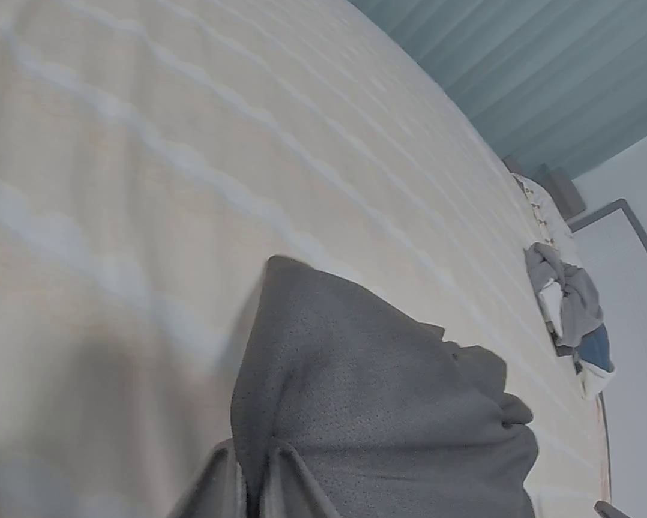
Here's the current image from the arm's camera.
Prompt: If I'm looking through this camera, how far away is the surface at [427, 27] (cm)?
Response: 119.1

Prompt: How far into the scene is the surface at [407, 76], counting from the camera (cm)?
Response: 71.0

Prompt: The surface at [491, 207] or the surface at [234, 357]: which one is farther away from the camera?
Response: surface at [491, 207]

Prompt: Which is nearer in depth, the surface at [5, 114] or the surface at [23, 425]?
Response: surface at [23, 425]

